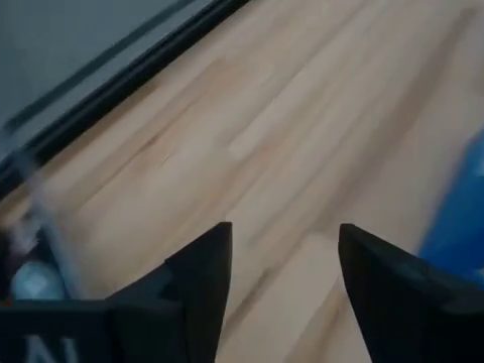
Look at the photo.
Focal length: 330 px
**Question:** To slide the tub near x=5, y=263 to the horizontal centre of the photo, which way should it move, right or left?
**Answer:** Right.

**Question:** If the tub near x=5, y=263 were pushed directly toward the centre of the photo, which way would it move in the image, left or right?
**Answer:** Right.

